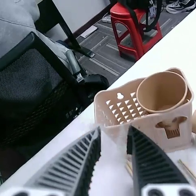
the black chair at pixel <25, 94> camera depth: 67cm
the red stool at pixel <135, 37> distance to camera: 123cm
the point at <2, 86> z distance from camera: 61cm
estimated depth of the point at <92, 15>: 193cm
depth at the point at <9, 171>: 84cm
